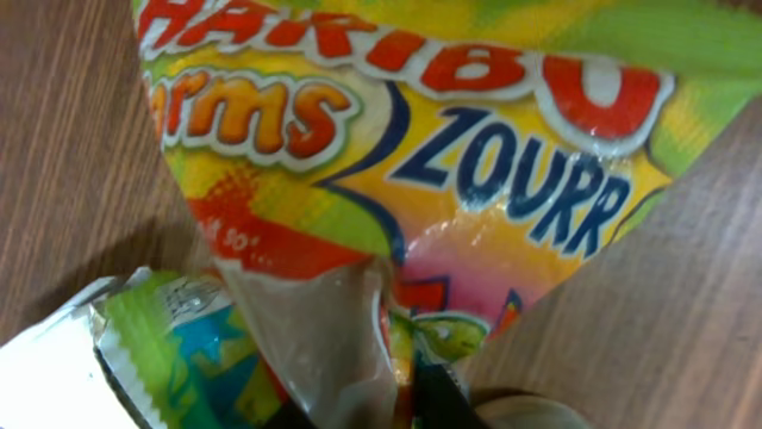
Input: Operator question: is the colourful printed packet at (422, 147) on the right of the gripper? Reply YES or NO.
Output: YES
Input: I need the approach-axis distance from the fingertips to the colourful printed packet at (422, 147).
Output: around 4.8 centimetres
